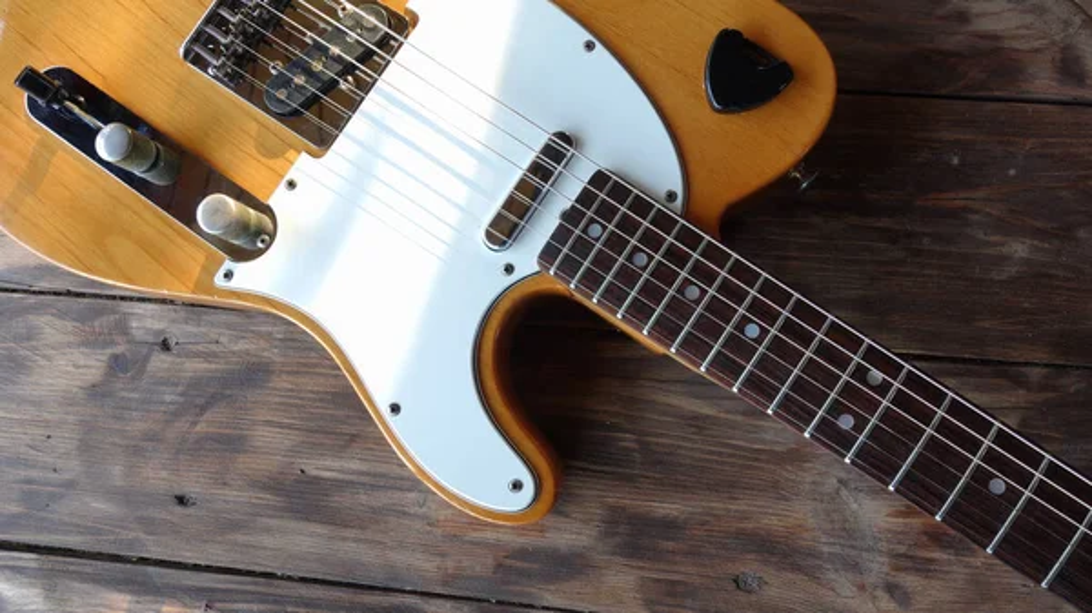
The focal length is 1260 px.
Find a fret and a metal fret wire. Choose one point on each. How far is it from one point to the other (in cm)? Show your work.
Fret: pixel (625, 253), depth ≈ 62.1 cm
Metal fret wire: pixel (1018, 510), depth ≈ 57.6 cm
Difference across the image ≈ 21.3 cm
Depth difference = 62.1 − 57.6 = 4.5 cm
Distance = √(difference across the image² + depth difference²) = √(21.3² + 4.5²) = 21.8 cm
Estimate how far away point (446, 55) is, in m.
0.66
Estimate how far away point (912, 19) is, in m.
0.72
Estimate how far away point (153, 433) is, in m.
0.75
